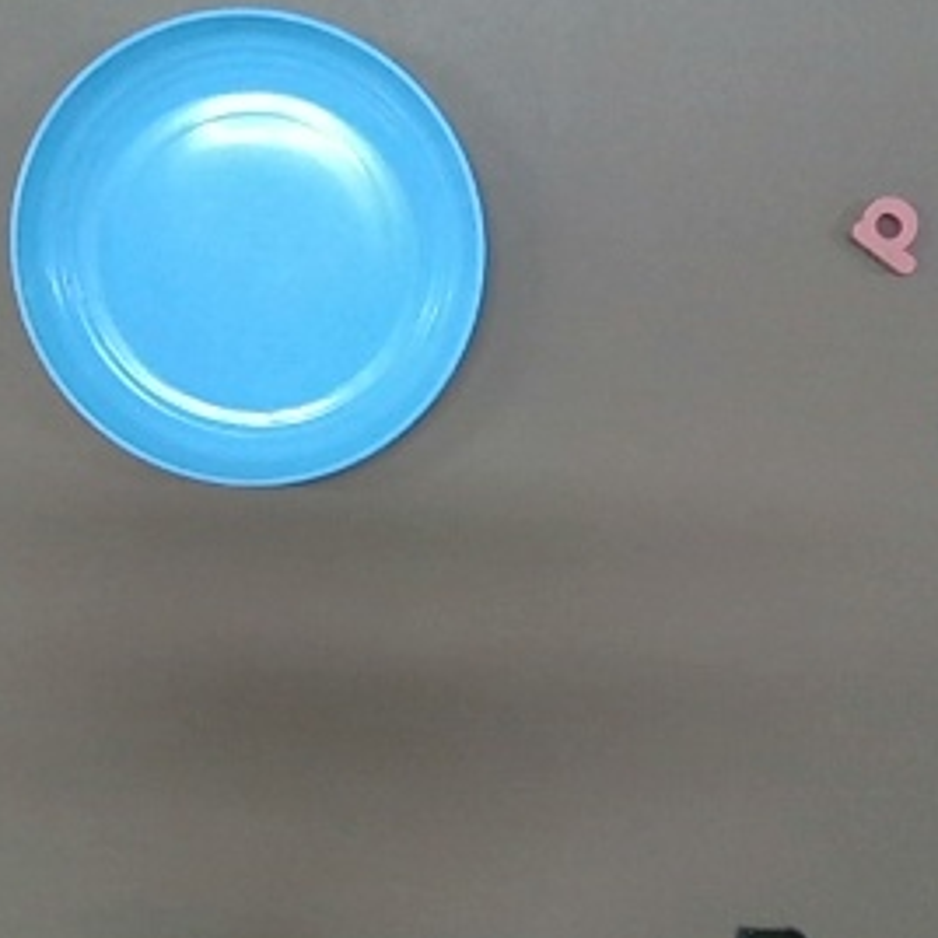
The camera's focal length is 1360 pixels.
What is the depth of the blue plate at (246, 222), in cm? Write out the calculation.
Actual span ≈ 19.6 cm
Edges: (141, 33), (353, 459)
Span in the image = sqrt((353 - 141)^2 + (459 - 33)^2) = 476 px
Depth = focal length * actual span / span in the image = 1360 * 19.6 / 476 = 56.0 cm
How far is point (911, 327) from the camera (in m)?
0.59
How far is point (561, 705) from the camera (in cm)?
62.9
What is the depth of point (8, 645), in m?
0.63
